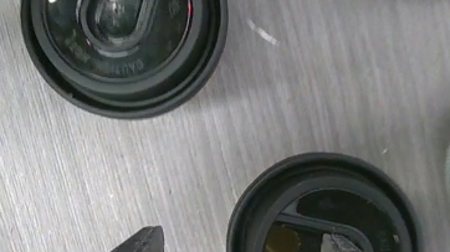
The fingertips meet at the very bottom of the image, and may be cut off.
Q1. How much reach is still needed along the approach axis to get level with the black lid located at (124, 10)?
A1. ~0.101 m.

